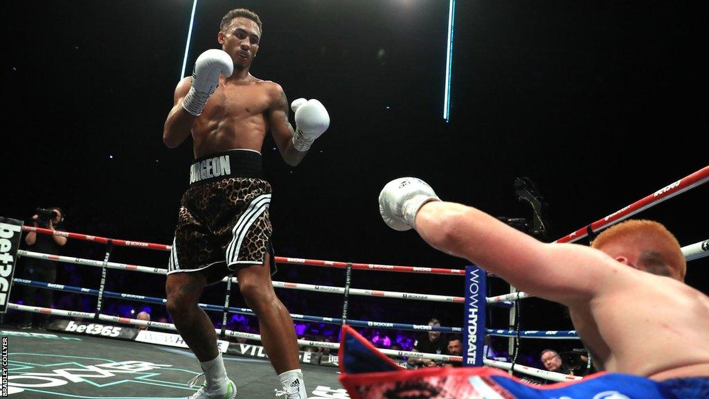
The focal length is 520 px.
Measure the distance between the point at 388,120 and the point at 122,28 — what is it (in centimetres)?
479

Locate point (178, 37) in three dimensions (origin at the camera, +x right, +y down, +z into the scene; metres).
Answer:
(-2.95, -2.73, 8.68)

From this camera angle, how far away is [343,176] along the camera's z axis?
1058 centimetres

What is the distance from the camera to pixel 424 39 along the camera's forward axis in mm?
9078

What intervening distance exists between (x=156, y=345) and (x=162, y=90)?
5815 mm

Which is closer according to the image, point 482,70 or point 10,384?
point 10,384

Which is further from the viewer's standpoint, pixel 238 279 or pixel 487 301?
pixel 487 301

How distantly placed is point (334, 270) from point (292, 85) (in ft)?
13.4

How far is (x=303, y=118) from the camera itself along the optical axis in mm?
2107

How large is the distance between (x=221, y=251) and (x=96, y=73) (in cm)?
803

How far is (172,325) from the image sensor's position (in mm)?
4301

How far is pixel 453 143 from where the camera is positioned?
32.6ft

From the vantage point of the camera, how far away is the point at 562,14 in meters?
8.08

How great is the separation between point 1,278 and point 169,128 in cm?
272

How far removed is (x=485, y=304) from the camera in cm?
352

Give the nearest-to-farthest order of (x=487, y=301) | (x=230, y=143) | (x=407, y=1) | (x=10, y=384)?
(x=10, y=384), (x=230, y=143), (x=487, y=301), (x=407, y=1)

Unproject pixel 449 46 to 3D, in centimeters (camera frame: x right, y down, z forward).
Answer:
(163, -263, 885)

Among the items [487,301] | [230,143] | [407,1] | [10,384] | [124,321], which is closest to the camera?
[10,384]

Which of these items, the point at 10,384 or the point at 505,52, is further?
the point at 505,52

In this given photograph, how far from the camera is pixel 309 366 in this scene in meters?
4.19

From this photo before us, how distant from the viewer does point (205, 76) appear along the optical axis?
1892mm

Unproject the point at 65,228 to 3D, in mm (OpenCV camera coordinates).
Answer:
(-5413, 538, 9664)

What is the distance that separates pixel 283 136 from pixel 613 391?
1.86m
